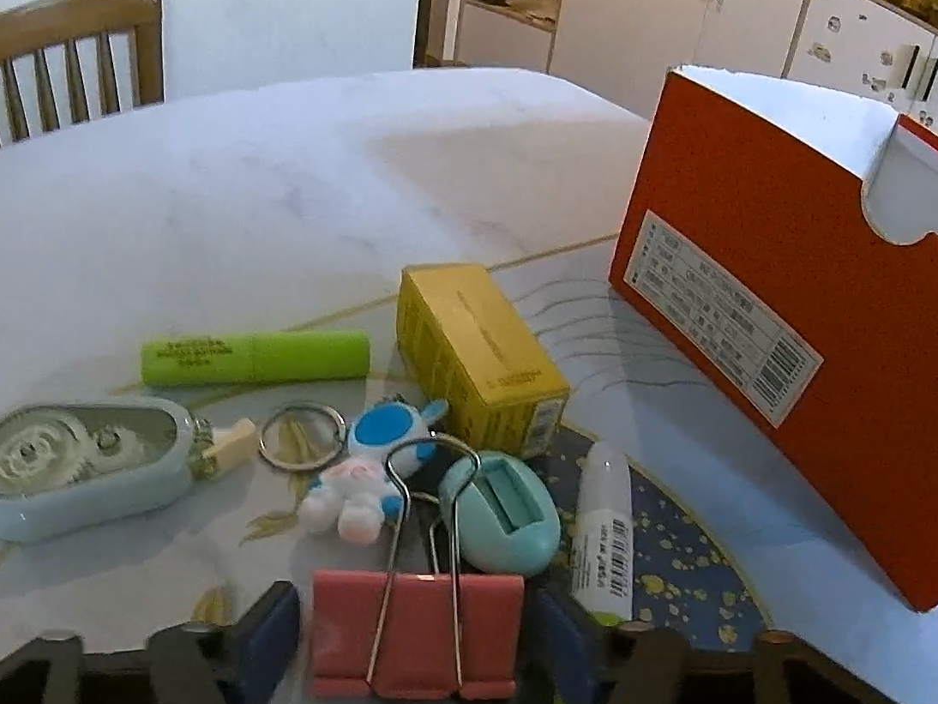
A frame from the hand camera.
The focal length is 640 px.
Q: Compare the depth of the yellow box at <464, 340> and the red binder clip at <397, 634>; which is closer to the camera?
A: red binder clip
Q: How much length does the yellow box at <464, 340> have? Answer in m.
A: 0.080
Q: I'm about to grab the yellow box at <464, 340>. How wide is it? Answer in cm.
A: 4.1
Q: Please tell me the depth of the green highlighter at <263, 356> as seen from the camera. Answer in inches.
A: 8.4
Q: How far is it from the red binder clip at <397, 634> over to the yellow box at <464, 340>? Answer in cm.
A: 10.0
